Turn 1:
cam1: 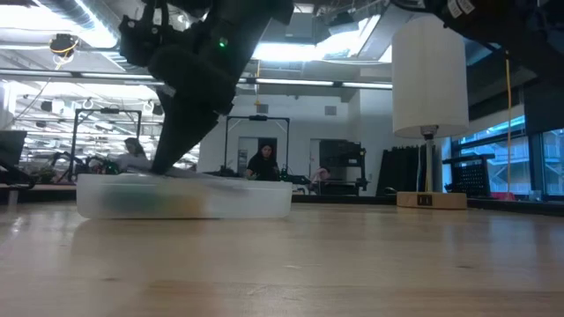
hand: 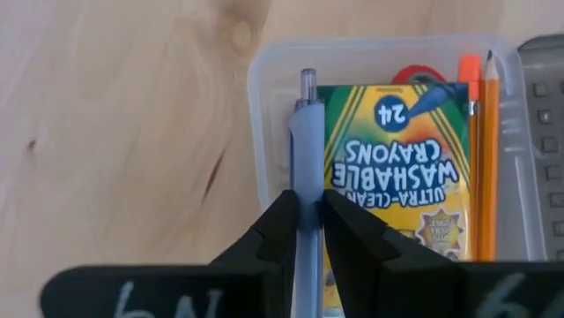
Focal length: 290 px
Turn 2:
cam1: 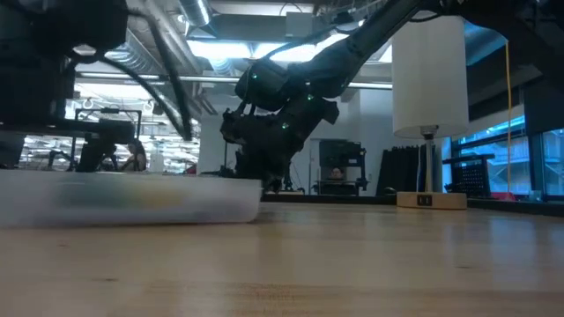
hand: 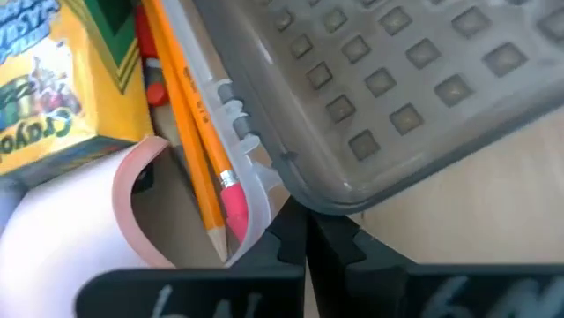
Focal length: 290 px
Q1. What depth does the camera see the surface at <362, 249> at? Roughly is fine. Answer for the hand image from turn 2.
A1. Maybe 64 millimeters.

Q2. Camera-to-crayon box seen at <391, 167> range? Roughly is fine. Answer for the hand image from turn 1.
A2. I'd say 120 millimeters.

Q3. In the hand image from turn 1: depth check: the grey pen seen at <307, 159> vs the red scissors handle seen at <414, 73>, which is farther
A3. The red scissors handle is the farther one.

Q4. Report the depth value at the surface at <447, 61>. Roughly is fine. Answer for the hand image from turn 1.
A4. About 173 millimeters from the camera.

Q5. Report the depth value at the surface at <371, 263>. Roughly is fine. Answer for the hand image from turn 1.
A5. Roughly 64 millimeters.

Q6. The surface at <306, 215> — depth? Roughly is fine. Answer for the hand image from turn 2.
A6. The camera is 84 millimeters from the surface at <306, 215>.

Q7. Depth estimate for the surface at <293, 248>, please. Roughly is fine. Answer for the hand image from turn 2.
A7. 64 millimeters, roughly.

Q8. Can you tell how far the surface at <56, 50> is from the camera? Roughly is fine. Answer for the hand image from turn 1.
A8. 142 millimeters or so.

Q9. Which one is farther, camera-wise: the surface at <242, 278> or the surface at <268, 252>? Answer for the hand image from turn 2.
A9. The more distant is the surface at <268, 252>.

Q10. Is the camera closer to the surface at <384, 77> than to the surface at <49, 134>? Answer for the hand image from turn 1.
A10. no

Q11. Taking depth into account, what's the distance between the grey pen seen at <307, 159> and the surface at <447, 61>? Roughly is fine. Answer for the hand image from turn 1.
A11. I'd say 133 millimeters.

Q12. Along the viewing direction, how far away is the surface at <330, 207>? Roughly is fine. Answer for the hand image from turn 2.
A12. Looks like 83 millimeters.

